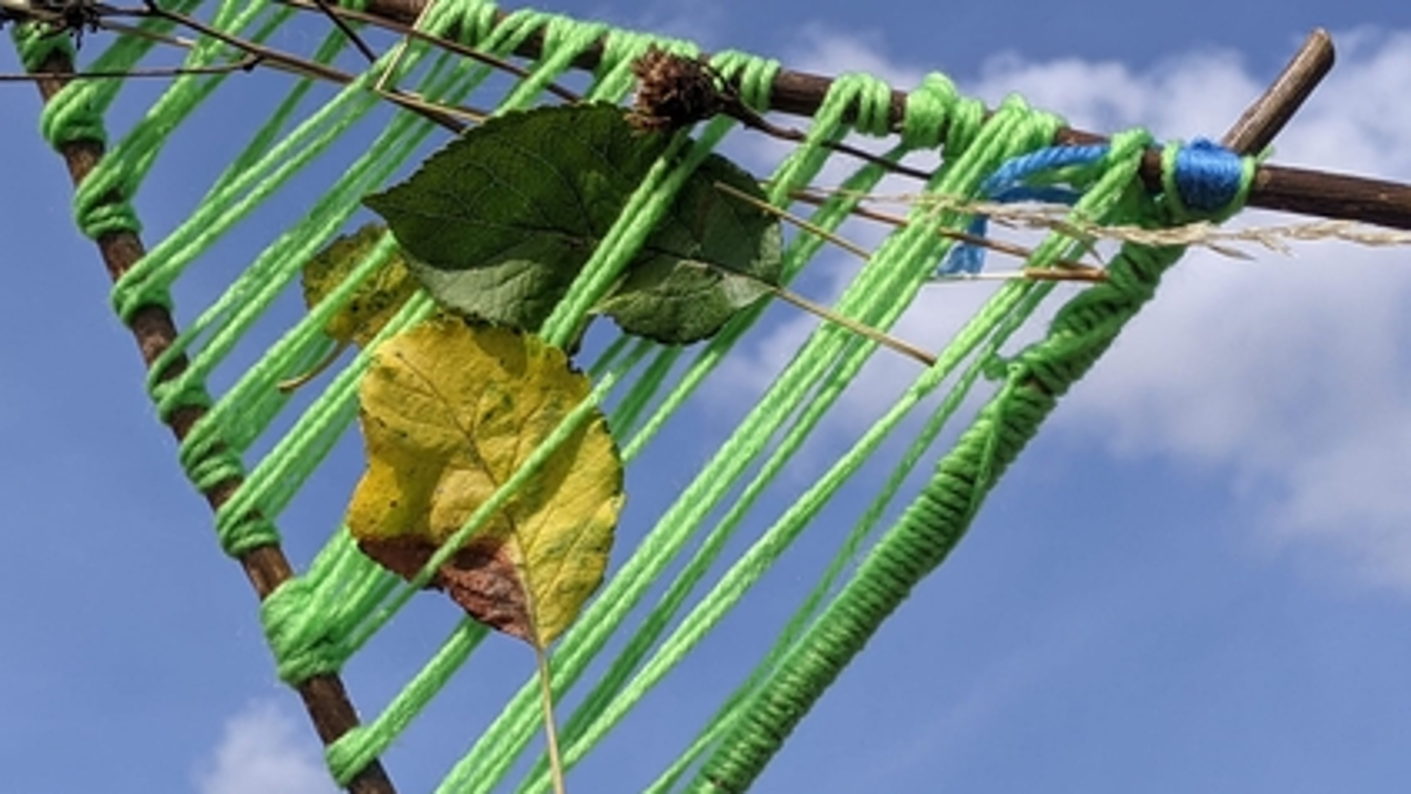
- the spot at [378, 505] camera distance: 504 mm
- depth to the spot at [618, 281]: 509 mm
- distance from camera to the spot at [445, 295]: 508 mm
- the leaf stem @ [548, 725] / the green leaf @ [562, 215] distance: 83 mm
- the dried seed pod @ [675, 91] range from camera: 500 mm
